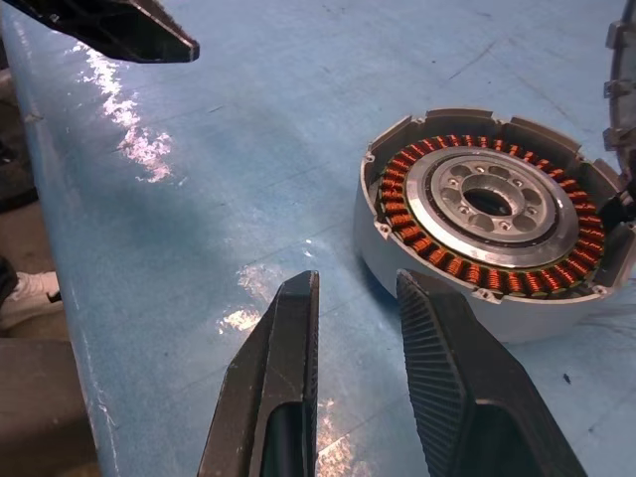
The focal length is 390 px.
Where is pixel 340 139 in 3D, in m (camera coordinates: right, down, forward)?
(0.013, -0.053, 0.206)

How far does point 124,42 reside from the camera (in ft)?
0.391

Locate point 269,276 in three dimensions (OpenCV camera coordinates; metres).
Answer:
(-0.018, 0.015, 0.155)

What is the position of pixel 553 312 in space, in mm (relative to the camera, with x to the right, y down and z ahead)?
(71, 22, 117)

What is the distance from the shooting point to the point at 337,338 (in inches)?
5.55

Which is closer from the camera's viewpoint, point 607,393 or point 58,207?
point 607,393

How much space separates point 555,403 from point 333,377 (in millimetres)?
73

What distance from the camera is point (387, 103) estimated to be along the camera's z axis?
225 millimetres

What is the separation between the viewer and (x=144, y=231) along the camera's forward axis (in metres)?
0.168

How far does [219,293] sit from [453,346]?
4.05 inches

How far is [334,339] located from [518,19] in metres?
0.288

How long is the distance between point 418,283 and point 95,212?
0.151 m

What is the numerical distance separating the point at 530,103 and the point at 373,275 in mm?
154

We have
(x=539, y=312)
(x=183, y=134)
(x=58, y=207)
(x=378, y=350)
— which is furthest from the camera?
(x=183, y=134)

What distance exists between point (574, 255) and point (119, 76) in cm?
25.7

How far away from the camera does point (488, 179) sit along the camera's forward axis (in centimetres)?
15.1

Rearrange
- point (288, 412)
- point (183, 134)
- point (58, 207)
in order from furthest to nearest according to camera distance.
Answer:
point (183, 134) → point (58, 207) → point (288, 412)

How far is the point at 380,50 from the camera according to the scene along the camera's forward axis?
26.0cm

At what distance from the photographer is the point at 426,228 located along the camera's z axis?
13.5 cm

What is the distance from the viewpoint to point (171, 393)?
129 millimetres

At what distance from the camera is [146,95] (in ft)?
0.744

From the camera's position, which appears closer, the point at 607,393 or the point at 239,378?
the point at 239,378
